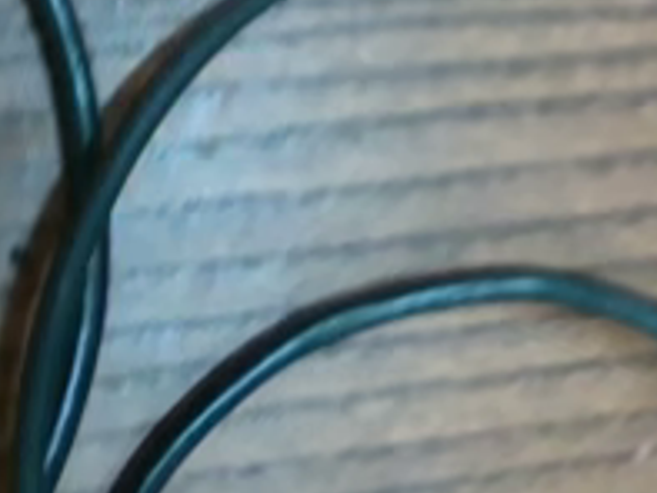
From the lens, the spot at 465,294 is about 15 cm away.
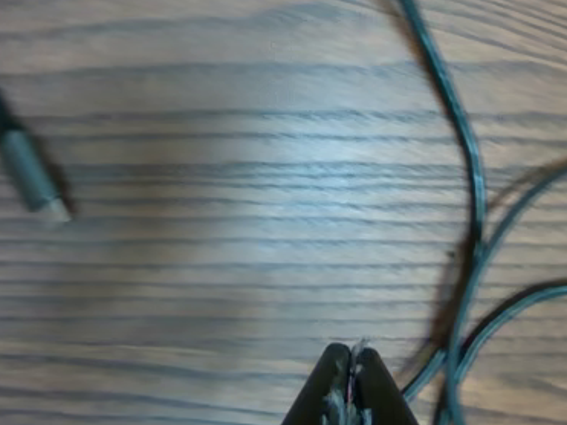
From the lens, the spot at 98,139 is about 16 cm away.
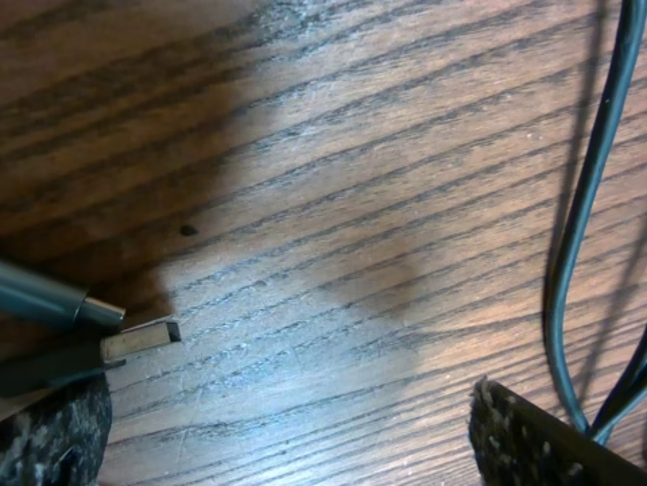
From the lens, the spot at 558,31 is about 9 cm away.
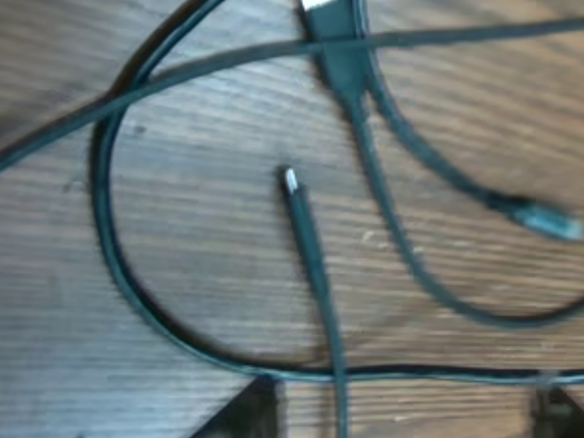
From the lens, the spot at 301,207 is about 20 cm away.
